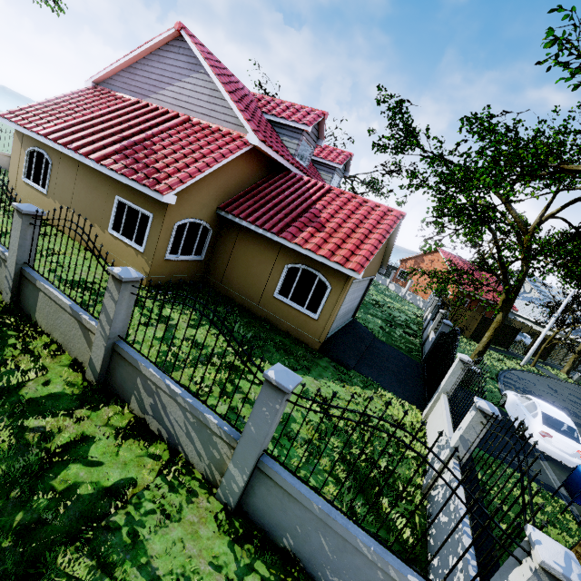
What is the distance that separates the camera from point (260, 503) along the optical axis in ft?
14.0

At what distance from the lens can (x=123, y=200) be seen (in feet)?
34.2

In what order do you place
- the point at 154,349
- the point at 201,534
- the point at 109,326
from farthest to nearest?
the point at 154,349 → the point at 109,326 → the point at 201,534

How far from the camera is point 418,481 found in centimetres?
665

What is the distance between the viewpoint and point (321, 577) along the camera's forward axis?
13.0 feet

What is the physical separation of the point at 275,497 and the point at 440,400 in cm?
691

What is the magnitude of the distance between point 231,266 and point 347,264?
5.06 meters

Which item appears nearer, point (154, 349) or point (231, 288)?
point (154, 349)

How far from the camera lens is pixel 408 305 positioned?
30109mm

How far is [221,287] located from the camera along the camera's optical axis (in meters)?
12.6

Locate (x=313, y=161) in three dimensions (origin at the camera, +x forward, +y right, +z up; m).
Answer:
(20.44, 1.63, 9.10)

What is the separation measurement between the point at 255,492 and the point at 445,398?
6.92 metres

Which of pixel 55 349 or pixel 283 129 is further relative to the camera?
pixel 283 129

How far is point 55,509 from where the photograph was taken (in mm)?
3561

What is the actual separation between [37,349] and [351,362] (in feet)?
30.1

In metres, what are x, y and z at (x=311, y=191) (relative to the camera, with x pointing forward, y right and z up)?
(12.73, 0.94, 4.36)

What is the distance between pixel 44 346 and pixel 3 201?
10897 millimetres

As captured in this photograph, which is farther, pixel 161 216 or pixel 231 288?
pixel 231 288

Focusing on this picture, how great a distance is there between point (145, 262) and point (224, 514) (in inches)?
331

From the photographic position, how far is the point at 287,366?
902cm

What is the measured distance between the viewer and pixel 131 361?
5.20 m

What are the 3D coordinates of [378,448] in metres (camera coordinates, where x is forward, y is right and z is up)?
(7.13, 2.15, -3.87)

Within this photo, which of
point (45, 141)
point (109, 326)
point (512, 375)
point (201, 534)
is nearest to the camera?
point (201, 534)
